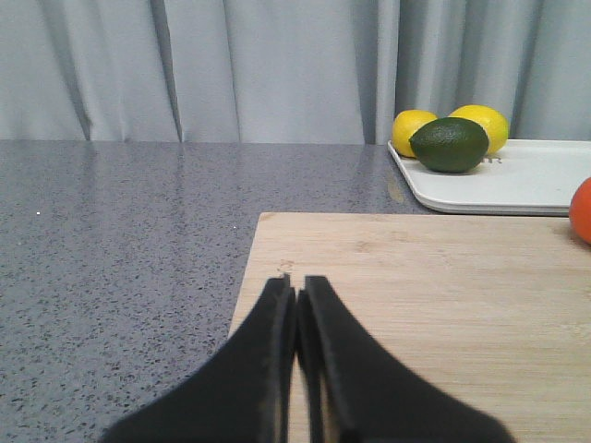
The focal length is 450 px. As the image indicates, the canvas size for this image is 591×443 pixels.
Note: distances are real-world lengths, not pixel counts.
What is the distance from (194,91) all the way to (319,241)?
1.318 feet

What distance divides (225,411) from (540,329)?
0.738ft

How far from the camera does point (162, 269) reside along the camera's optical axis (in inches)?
12.80

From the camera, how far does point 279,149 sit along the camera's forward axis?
25.41 inches

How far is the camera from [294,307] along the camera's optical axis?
0.378ft

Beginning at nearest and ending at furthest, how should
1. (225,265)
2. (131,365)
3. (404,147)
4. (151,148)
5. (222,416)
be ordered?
(222,416) → (131,365) → (225,265) → (404,147) → (151,148)

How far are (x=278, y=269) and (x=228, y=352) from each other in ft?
0.695

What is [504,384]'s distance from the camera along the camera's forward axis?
200 millimetres

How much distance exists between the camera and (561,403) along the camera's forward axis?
7.45 inches

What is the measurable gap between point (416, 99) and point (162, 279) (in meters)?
0.508

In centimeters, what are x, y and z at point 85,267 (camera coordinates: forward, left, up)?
(32.7, 15.1, -4.8)

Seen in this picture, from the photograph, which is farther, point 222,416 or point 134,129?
point 134,129

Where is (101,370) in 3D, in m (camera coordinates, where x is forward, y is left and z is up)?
(0.228, 0.097, -0.085)

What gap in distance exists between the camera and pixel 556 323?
0.794ft

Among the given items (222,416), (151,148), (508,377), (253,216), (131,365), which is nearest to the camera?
(222,416)

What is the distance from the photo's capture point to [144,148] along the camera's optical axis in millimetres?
647

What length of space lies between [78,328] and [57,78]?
503 mm

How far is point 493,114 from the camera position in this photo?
0.580 meters

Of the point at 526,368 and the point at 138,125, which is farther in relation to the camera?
the point at 138,125

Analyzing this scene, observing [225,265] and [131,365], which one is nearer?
[131,365]

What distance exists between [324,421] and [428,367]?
14.8 cm

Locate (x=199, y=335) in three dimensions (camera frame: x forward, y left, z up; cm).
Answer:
(25.4, 5.4, -7.5)

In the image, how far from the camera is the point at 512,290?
0.272m
